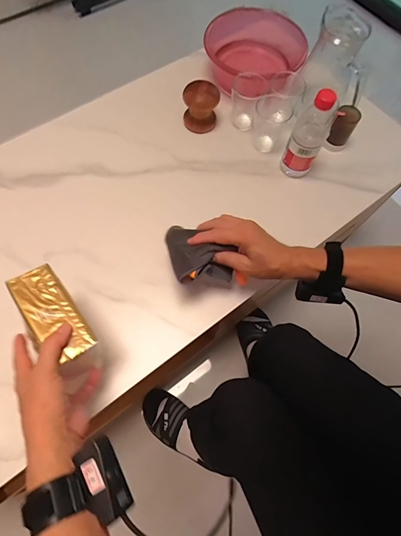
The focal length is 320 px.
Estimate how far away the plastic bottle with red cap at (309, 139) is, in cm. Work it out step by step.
Opposite edges: (331, 89), (288, 176)
Physical span ~ 18.2 cm
Apparent span = sqrt((331 - 288)**2 + (176 - 89)**2) = 97 px
Depth = focal length * physical span / apparent span = 320 * 18.2 / 97 = 60.0 cm
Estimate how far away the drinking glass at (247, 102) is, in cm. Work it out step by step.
Opposite edges: (257, 74), (234, 126)
Physical span ~ 12.0 cm
Apparent span = sqrt((257 - 234)**2 + (126 - 74)**2) = 57 px
Depth = focal length * physical span / apparent span = 320 * 12.0 / 57 = 67.4 cm
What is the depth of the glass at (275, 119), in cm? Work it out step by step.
Opposite edges: (277, 93), (265, 153)
Physical span ~ 12.8 cm
Apparent span = sqrt((277 - 265)**2 + (153 - 93)**2) = 61 px
Depth = focal length * physical span / apparent span = 320 * 12.8 / 61 = 67.1 cm
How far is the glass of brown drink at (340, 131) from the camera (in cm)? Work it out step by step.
Opposite edges: (354, 105), (331, 151)
Physical span ~ 10.6 cm
Apparent span = sqrt((354 - 331)**2 + (151 - 105)**2) = 51 px
Depth = focal length * physical span / apparent span = 320 * 10.6 / 51 = 66.5 cm
